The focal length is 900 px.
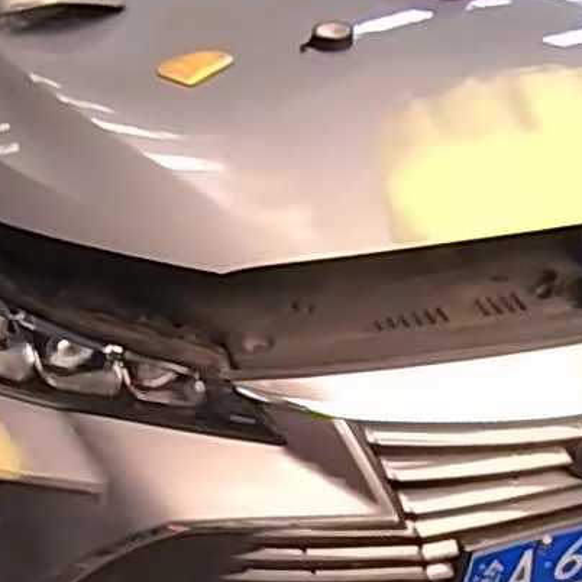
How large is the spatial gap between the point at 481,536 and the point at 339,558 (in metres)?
0.196

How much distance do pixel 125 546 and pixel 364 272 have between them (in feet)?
1.639

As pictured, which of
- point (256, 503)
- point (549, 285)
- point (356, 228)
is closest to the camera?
point (356, 228)

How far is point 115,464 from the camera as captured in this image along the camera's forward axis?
1.155 m

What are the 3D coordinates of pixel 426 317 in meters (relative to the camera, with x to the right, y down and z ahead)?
(0.181, 0.037, 1.221)

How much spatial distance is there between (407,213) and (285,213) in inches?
5.38

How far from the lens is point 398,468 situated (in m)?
1.142

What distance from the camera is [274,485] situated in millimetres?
1120

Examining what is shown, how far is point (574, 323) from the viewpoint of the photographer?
48.04 inches

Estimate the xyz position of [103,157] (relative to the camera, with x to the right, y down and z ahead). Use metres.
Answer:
(-0.236, -0.168, 1.126)

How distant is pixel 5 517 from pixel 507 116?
0.904 metres

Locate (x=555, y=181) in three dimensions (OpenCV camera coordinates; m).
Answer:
(0.309, -0.127, 1.094)

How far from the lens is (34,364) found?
1.176 m

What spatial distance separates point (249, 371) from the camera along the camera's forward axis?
113.0 centimetres

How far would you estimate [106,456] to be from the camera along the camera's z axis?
1158 millimetres

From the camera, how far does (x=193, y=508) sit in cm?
112.1

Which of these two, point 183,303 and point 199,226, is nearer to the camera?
point 199,226

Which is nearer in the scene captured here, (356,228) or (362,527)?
(356,228)

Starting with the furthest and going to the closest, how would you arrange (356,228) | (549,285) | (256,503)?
(549,285) > (256,503) > (356,228)

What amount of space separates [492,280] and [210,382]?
0.427m

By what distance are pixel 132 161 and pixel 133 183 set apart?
46mm

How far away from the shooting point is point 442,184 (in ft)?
3.484

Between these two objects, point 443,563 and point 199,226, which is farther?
point 443,563
